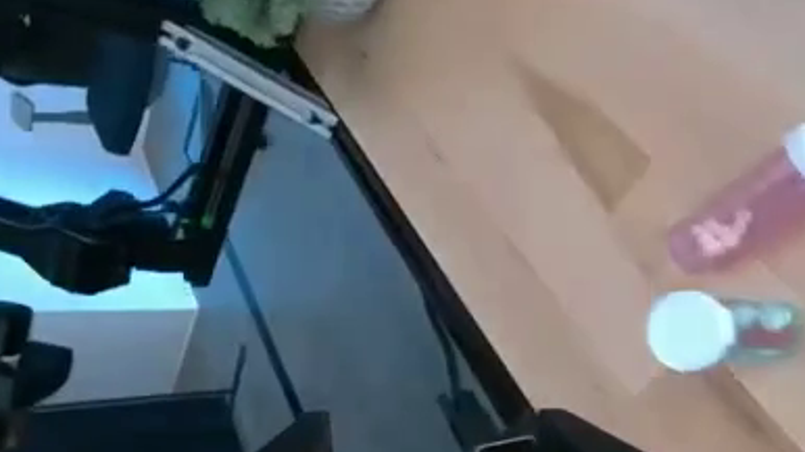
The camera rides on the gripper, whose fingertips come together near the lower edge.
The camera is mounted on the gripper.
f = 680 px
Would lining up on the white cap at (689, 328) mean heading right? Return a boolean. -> True
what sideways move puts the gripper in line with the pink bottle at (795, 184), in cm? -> Just about 14.1 centimeters to the right.
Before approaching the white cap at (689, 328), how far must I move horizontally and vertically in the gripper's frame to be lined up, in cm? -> The gripper should go 9.0 centimeters to the right and 2.4 centimeters down.
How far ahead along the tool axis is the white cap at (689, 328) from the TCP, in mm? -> Approximately 109 millimeters.
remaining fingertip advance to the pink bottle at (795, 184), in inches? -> 6.0 inches ahead.
